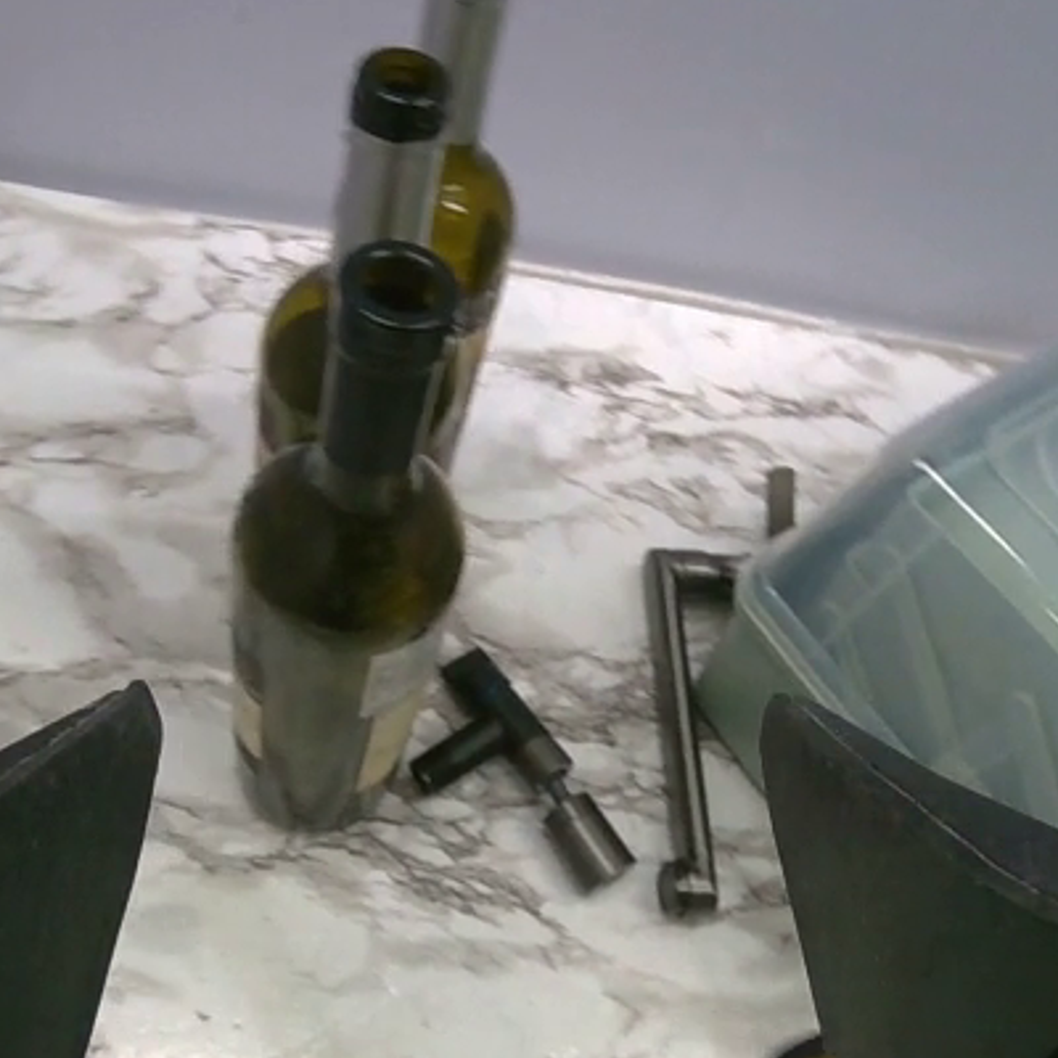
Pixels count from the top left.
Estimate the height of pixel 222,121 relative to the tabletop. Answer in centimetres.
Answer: 5.8 cm.
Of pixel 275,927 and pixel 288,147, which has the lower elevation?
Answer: Pixel 275,927.
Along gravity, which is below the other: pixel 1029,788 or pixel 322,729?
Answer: Pixel 322,729.
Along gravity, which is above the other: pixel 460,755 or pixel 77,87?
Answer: Pixel 77,87.
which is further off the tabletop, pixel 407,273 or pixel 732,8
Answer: Pixel 407,273.
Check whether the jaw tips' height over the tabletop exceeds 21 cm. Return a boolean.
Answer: True.
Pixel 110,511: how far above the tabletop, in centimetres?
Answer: 0.0 cm.
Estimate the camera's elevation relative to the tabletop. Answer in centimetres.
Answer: 45.9 cm.
